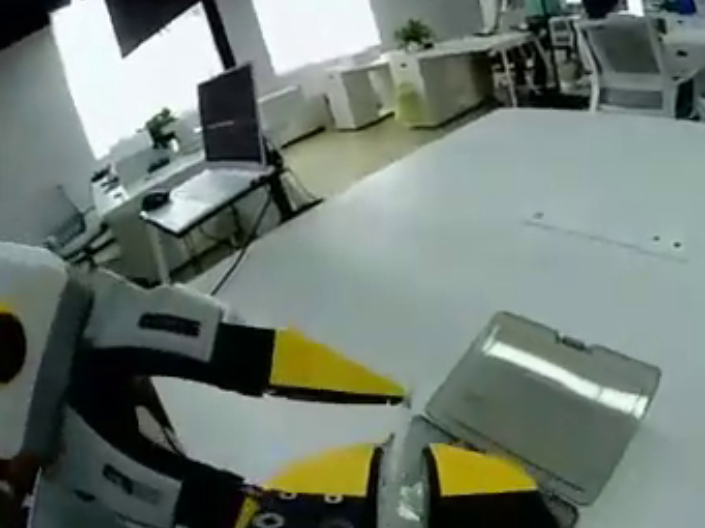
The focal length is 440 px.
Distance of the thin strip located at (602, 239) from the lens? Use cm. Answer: 54
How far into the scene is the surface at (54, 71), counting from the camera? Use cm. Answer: 333
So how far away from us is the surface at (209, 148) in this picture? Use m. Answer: 1.14
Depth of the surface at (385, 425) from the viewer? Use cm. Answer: 40
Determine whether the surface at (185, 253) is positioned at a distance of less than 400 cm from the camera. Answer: yes
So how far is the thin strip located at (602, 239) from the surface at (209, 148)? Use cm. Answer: 100
